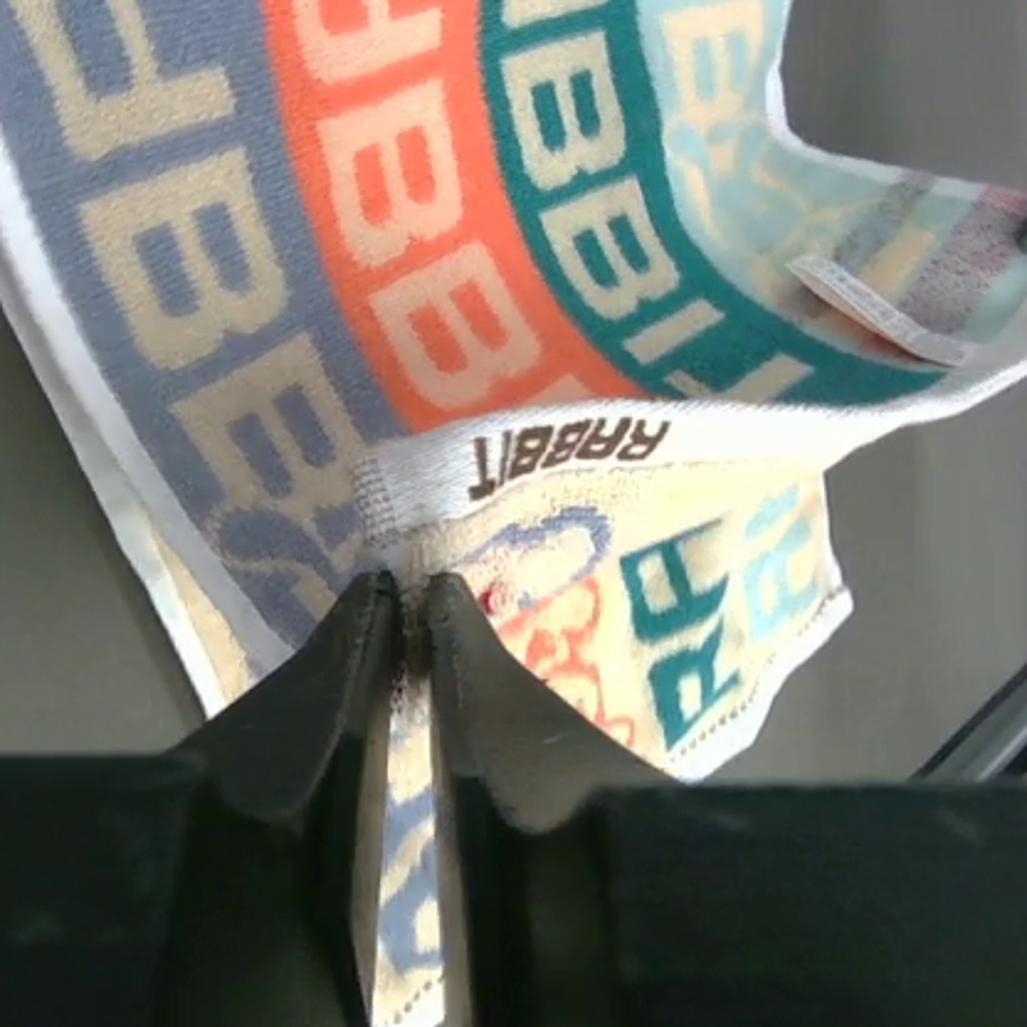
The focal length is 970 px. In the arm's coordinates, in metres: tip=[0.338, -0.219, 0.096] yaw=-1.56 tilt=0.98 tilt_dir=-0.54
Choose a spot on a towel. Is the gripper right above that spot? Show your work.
Towel: at (401, 218)
Spot straight below the gripper: (211, 542)
Offset right in the picture ≈ 0.049 m
Offset up in the picture ≈ 0.072 m
Picture right, in the arm's axes = (cos(yaw), sin(yaw)) = (cos(-1.56), sin(-1.56)) = (0.011, -1.000)
Picture up, in the arm's axes = (-sin(yaw), cos(yaw)) = (1.000, 0.011)
Move = offset right × picture right + offset up × picture up = 0.049 × (0.011, -1.000) + 0.072 × (1.000, 0.011) = (0.073, -0.048) m
Target = tip + move = (0.338, -0.219) + (0.073, -0.048) = (0.411, -0.267) m
Length of the move = √(0.073² + (-0.048)²) = 0.087 m
Lined up (within 0.02 m)? 0.087 ≥ 0.02, so no
